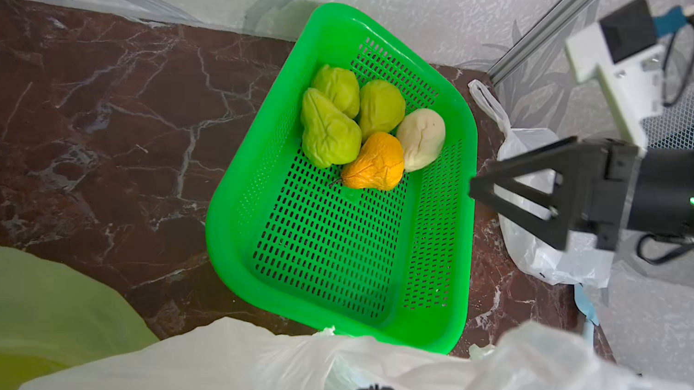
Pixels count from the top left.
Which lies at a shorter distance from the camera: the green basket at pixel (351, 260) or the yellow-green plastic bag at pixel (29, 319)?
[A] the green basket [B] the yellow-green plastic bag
[B] the yellow-green plastic bag

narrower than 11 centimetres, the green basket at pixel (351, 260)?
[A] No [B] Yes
[A] No

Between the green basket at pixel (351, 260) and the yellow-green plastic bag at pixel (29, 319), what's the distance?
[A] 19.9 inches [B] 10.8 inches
[B] 10.8 inches

